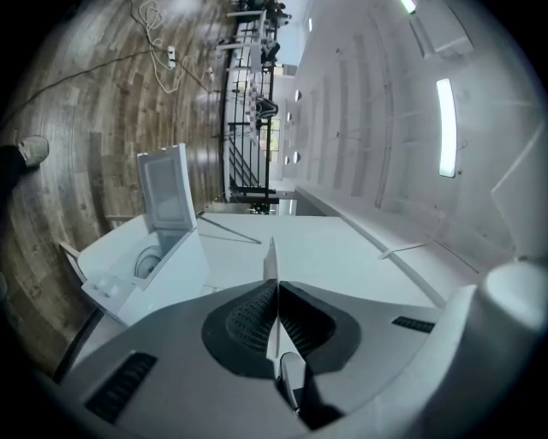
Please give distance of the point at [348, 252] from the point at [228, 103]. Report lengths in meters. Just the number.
3.43
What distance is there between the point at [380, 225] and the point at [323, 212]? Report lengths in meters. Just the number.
1.13
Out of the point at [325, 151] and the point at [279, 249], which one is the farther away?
point at [325, 151]
